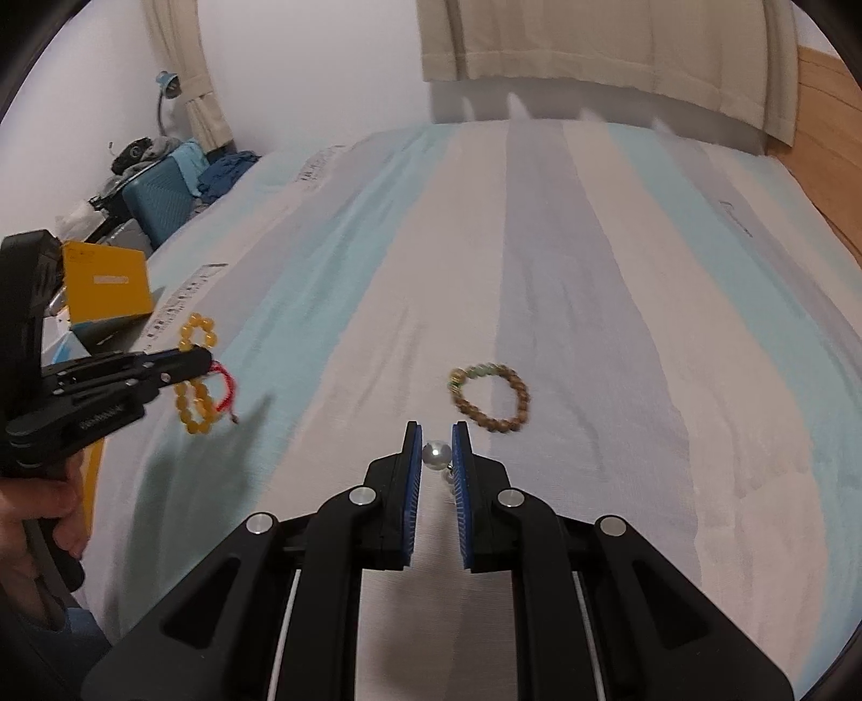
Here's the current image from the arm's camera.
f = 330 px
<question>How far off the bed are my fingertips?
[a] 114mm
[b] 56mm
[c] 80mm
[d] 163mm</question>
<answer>c</answer>
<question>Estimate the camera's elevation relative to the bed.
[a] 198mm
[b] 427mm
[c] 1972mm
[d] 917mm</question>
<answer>a</answer>
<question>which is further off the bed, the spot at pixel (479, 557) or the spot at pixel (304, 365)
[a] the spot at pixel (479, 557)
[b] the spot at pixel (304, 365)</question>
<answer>a</answer>
